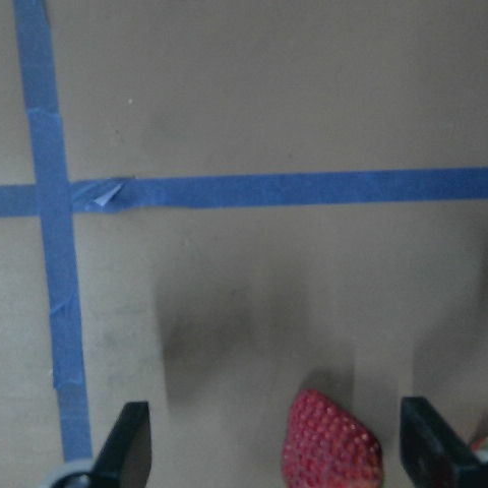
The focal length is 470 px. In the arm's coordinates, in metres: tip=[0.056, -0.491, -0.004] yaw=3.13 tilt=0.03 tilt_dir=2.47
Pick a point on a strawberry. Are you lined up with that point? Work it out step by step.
Strawberry: at (331, 451)
Spot straight below the gripper: (273, 414)
Offset right in the picture ≈ 0.015 m
Offset up in the picture ≈ -0.001 m
Picture right, in the arm's axes = (cos(yaw), sin(yaw)) = (cos(3.13), sin(3.13)) = (-1.000, 0.012)
Picture up, in the arm's axes = (-sin(yaw), cos(yaw)) = (-0.012, -1.000)
Move = offset right × picture right + offset up × picture up = 0.015 × (-1.000, 0.012) + (-0.001) × (-0.012, -1.000) = (-0.015, 0.001) m
Target = tip + move = (0.056, -0.491) + (-0.015, 0.001) = (0.041, -0.490) m
Length of the move = √((-0.015)² + 0.001²) = 0.015 m
Lined up (within 0.02 m)? 0.015 < 0.02, so yes
